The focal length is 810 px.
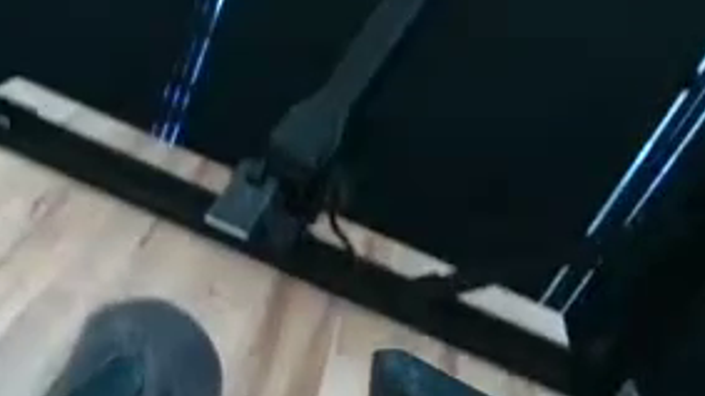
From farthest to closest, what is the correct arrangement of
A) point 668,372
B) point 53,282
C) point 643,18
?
point 643,18 → point 668,372 → point 53,282

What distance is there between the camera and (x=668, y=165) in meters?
1.649

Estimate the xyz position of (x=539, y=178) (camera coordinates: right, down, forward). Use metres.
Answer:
(0.356, -0.036, 1.691)

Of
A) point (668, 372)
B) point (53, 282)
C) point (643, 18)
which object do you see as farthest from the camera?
point (643, 18)

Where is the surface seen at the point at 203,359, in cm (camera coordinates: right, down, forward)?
(-11.5, 12.4, 60.5)

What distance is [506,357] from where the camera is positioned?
969 millimetres

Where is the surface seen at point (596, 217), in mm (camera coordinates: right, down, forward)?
(468, 43, 1708)

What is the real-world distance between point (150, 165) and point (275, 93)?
2.336 ft

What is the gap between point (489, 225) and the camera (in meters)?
1.735

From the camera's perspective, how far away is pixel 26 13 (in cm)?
171.3

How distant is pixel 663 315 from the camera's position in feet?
2.934

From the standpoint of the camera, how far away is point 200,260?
884 millimetres

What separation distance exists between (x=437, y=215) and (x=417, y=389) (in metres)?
1.657

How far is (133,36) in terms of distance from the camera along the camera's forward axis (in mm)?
1703

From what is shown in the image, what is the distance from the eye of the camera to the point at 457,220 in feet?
5.707

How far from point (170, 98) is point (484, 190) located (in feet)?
2.251

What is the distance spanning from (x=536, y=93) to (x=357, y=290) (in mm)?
815

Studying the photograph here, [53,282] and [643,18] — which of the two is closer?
[53,282]

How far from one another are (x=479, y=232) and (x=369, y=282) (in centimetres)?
79.7

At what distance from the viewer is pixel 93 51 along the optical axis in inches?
67.92

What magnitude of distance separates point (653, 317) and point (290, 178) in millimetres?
403

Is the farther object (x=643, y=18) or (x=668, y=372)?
(x=643, y=18)
